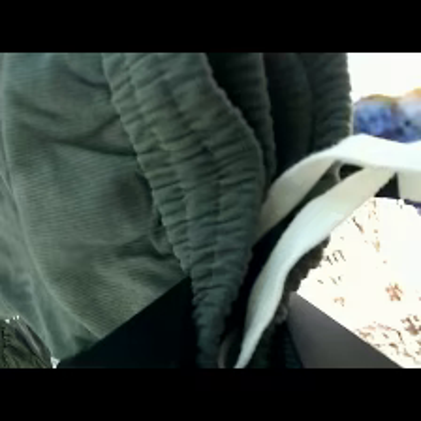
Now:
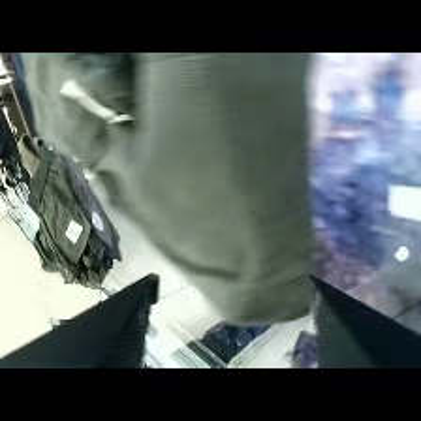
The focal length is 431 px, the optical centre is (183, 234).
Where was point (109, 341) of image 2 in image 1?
on the gripper
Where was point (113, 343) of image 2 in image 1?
on the gripper
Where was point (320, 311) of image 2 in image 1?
on the gripper
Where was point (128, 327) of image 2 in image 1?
on the gripper
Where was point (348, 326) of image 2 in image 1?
on the gripper
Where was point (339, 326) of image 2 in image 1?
on the gripper
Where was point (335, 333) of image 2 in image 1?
on the gripper
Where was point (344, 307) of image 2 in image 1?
on the gripper
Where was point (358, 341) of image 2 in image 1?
on the gripper
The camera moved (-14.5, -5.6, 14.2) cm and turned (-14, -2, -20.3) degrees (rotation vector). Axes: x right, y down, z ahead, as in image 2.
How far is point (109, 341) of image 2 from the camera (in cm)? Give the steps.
Same point in image 1: it moves with the camera, so can't triangulate
Estimated depth ≈ 11.8 cm
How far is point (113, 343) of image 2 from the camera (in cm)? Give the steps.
Same point in image 1: it moves with the camera, so can't triangulate
Estimated depth ≈ 12.2 cm
